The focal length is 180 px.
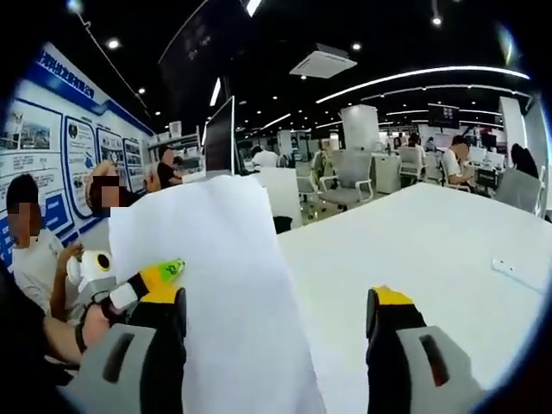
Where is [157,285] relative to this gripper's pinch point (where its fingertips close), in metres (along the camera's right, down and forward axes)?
(-0.131, 0.021, 0.016)

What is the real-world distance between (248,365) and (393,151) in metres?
3.988

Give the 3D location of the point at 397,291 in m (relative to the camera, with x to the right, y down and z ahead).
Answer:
(0.173, 0.117, 0.200)

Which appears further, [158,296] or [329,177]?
[329,177]

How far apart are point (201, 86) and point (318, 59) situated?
2.390m

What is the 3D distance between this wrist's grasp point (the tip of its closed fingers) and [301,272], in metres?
0.178

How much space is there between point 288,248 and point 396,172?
11.108ft

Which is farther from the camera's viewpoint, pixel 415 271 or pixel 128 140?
pixel 128 140

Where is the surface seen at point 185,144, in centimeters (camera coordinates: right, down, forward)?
(-227.5, -162.9, 392.9)

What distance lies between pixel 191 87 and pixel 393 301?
419.9 cm

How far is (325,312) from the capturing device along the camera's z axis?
0.202m

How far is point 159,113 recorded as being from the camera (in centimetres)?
338.0

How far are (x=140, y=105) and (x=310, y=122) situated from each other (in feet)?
14.734

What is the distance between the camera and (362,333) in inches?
6.13

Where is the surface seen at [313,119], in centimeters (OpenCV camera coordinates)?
(108.3, -262.9, 476.4)

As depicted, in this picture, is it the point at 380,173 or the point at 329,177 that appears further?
the point at 380,173

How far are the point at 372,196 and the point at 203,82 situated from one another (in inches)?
143.52

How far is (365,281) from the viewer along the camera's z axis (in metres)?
0.240

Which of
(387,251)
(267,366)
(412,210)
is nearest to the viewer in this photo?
(267,366)

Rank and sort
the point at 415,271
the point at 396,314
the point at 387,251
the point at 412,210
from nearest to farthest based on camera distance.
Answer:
1. the point at 396,314
2. the point at 415,271
3. the point at 387,251
4. the point at 412,210

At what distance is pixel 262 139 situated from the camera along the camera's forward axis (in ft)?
15.639

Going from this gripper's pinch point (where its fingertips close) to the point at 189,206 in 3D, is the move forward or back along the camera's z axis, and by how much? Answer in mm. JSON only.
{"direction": "forward", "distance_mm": 62}

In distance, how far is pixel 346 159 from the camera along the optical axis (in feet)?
7.660

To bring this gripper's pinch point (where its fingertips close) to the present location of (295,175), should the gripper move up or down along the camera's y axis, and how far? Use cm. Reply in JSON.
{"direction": "up", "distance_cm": 43.4}

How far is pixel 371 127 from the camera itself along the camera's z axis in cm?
428.5

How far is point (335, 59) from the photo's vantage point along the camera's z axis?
2.097 metres

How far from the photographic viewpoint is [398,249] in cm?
29.3
